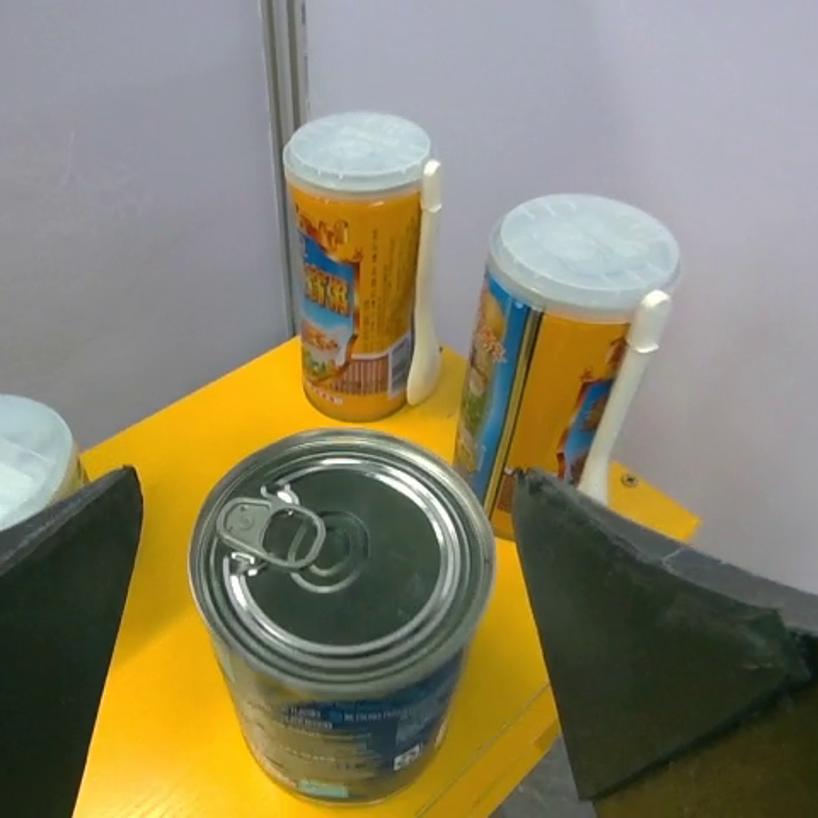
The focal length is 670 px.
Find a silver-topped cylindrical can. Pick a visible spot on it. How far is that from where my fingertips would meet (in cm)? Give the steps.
Where the fingertips would meet: pixel (323, 486), depth ≈ 14.9 cm
Silver-topped cylindrical can: pixel (341, 558), depth ≈ 18.7 cm
Ahead = object depth - fingertip depth = 18.7 - 14.9 = 3.8 cm
Right of the fingertips ≈ 0.5 cm
Down from the fingertips ≈ 2.4 cm
Distance = √(ahead² + right² + down²) = √(3.8² + 0.5² + 2.4²) = 4.5 cm
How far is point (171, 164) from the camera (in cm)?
67.7
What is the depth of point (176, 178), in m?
0.69
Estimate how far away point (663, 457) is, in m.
0.57
